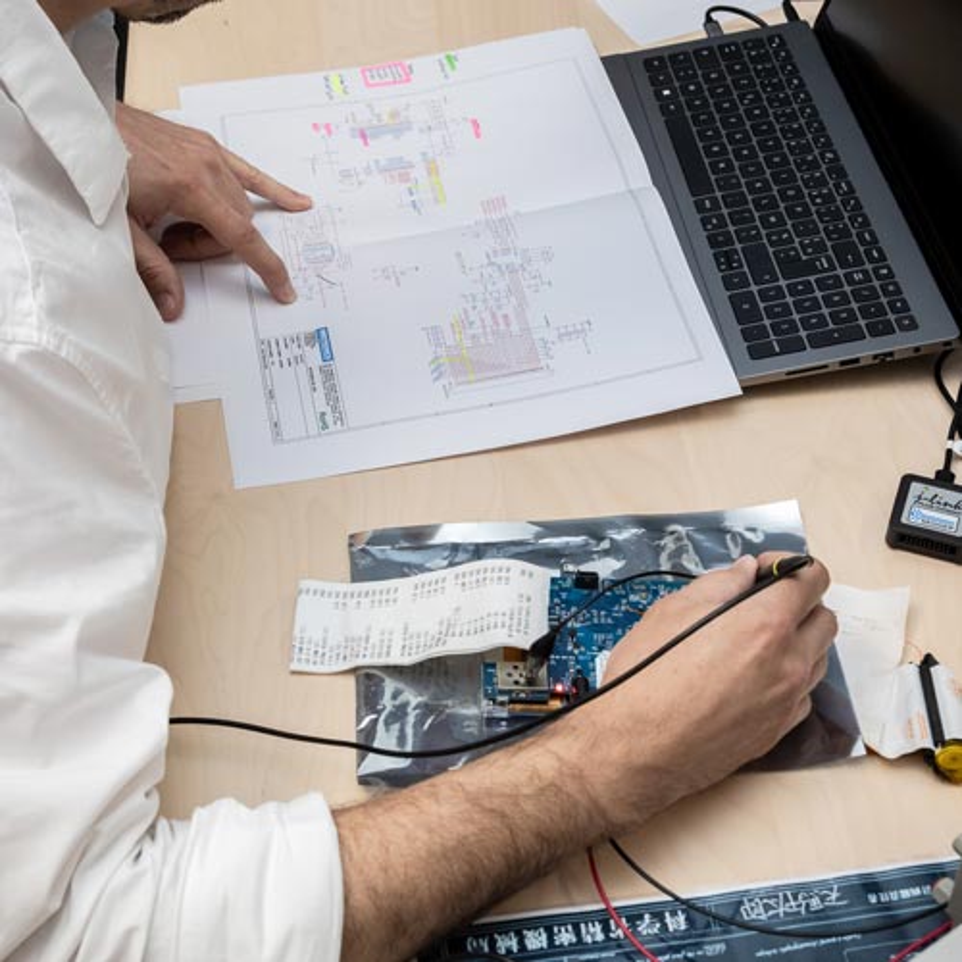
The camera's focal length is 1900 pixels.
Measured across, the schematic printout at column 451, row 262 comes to 1.3 feet.
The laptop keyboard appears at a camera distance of 5.5 feet.
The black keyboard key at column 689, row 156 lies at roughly 5.7 feet from the camera.
